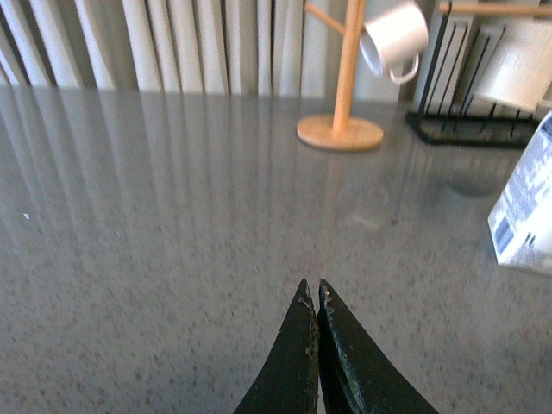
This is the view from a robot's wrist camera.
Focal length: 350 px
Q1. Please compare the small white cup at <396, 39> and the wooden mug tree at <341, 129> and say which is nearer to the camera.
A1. small white cup

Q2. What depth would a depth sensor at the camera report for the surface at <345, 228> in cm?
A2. 31.0

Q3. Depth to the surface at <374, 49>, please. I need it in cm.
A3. 46.4

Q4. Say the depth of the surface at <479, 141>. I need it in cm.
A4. 50.4

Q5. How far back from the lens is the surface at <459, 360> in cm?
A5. 19.9

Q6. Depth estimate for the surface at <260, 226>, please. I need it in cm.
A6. 30.7

